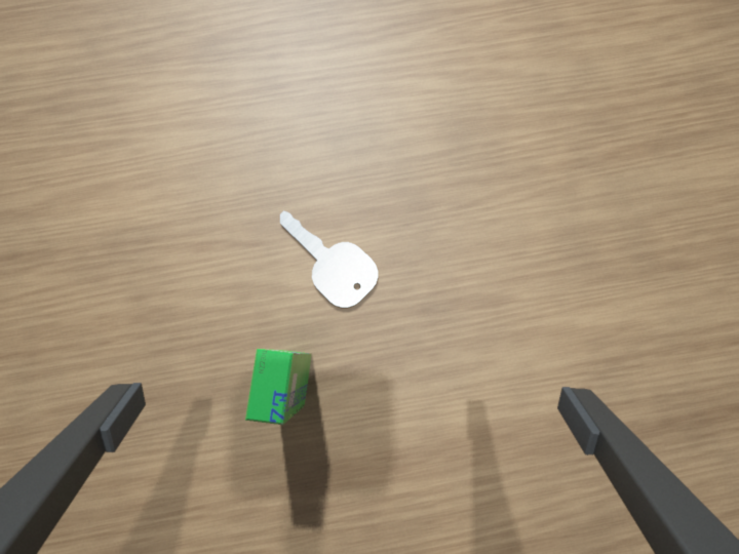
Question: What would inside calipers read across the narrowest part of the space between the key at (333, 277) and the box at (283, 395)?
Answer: 0.025 m

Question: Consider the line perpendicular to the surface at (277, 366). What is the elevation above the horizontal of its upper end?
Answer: 90 deg

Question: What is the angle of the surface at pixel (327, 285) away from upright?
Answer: 90 deg

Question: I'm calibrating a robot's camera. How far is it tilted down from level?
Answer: 80 deg

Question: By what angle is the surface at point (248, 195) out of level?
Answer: 0 deg

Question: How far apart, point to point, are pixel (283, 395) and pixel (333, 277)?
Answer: 0.075 m

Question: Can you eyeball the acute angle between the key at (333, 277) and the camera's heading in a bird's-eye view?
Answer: 49 deg

